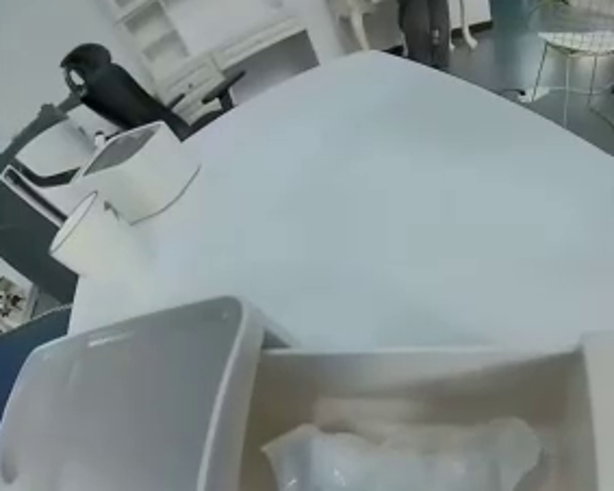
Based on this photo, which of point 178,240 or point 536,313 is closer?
point 536,313

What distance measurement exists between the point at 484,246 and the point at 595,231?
0.245 ft

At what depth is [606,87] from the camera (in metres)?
1.502

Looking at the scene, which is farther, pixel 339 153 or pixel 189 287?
pixel 339 153

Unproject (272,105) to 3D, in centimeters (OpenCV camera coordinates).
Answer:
(-6.2, -22.2, 57.3)

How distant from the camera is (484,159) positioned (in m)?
0.252

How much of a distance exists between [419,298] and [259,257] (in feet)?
0.479

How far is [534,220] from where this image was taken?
7.33 inches

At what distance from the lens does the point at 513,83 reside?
177.7cm

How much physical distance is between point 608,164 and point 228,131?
1.707ft

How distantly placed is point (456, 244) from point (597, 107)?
2030 millimetres

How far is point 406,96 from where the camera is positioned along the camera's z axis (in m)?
0.396

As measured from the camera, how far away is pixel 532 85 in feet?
5.563

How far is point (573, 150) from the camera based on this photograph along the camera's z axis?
0.222 meters

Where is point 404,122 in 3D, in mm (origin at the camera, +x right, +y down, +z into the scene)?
(91, -131, 347)

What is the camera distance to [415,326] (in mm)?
171

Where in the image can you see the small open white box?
(612, 461)
